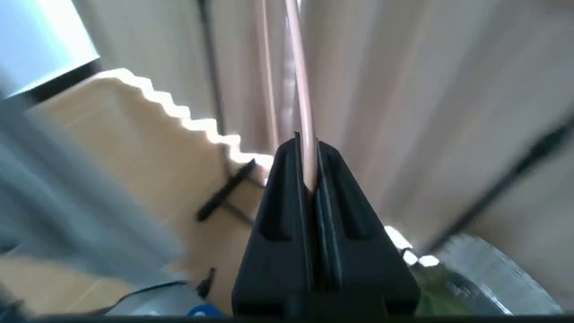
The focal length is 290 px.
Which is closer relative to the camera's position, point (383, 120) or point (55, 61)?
point (383, 120)

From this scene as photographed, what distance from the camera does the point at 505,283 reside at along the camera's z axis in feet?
2.342

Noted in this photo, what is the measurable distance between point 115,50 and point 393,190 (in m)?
1.320

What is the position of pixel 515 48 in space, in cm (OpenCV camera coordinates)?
(44.4, -22.0, 55.2)

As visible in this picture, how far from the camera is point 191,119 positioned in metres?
1.425

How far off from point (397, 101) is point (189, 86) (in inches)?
32.95

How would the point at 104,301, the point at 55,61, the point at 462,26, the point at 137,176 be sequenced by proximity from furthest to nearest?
the point at 55,61 > the point at 137,176 > the point at 104,301 > the point at 462,26

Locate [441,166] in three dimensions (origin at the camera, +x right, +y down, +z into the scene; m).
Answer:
(0.457, 0.011, 0.841)

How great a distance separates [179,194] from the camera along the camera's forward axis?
1240 millimetres

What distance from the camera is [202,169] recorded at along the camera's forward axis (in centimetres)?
131.0

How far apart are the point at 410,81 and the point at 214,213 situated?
34.19 inches

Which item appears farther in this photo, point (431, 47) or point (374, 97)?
point (374, 97)

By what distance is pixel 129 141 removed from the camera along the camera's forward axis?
4.580 feet

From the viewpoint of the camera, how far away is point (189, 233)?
1.146 m

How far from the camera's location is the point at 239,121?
1214 mm

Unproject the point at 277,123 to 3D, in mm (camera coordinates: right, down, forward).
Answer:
(-24, -144, 1076)

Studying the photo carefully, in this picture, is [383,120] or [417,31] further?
[383,120]

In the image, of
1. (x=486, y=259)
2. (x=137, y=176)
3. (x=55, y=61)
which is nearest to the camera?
(x=486, y=259)

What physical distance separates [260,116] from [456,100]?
2.122 ft

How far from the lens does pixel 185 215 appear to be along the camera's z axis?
3.895ft

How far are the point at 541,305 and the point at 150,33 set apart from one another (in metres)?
1.400

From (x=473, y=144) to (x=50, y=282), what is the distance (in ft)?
4.680

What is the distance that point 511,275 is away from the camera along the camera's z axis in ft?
2.295
